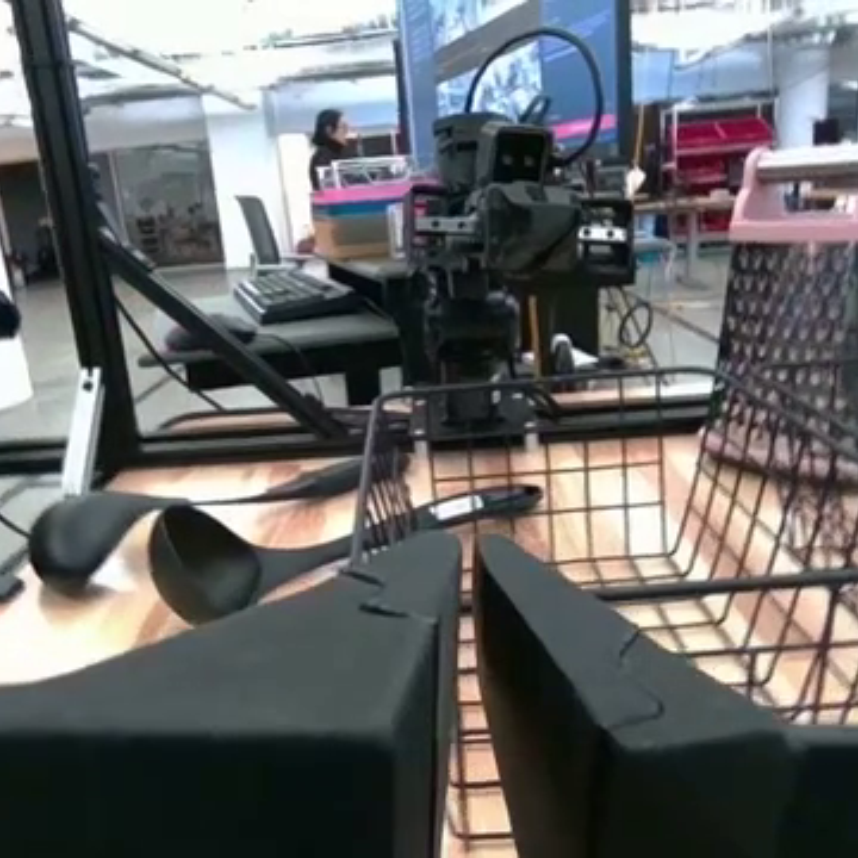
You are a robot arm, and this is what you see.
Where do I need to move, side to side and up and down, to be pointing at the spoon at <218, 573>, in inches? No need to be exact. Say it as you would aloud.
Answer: Left by five inches / down by eight inches.
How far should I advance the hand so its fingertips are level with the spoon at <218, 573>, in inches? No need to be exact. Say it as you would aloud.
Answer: Fourteen inches.
